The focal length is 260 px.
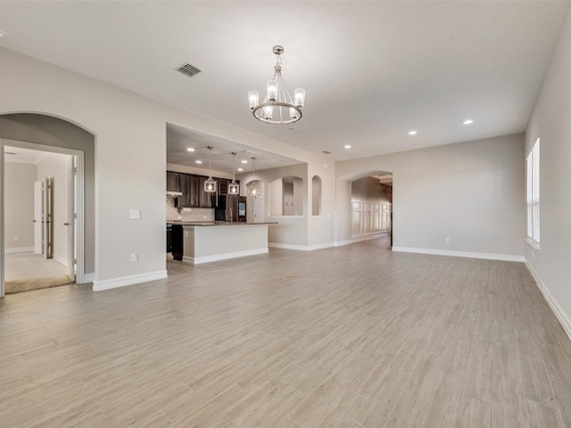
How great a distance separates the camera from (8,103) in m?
3.18

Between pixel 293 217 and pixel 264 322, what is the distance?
237 inches

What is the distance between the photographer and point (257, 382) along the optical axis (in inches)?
69.5

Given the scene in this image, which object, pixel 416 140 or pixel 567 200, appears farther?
pixel 416 140

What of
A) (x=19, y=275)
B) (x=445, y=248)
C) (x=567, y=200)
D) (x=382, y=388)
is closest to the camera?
(x=382, y=388)

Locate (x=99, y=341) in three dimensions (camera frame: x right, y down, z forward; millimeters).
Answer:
(-1657, 1143, 2385)

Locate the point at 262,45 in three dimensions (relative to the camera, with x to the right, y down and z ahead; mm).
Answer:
(-256, -1919, 2954)

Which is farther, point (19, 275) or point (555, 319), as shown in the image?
point (19, 275)

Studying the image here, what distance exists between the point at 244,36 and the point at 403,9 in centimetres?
161

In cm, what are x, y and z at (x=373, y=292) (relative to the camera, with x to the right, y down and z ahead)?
(131, 115, 375)

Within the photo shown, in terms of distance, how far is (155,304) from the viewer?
3.33 metres

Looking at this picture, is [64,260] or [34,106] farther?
[64,260]

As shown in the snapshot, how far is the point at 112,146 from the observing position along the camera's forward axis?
399 centimetres

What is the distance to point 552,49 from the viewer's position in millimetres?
2849

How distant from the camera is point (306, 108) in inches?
185

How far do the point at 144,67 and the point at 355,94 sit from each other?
120 inches

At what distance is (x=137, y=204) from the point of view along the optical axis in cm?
427

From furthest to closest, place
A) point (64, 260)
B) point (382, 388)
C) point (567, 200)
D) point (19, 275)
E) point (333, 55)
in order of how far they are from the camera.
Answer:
point (64, 260) > point (19, 275) > point (333, 55) > point (567, 200) > point (382, 388)

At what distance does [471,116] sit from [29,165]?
11.6 metres

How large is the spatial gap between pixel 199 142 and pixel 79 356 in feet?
15.9

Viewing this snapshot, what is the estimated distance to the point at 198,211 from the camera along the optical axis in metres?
9.99

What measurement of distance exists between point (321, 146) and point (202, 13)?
5133mm

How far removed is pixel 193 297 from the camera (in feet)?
11.9
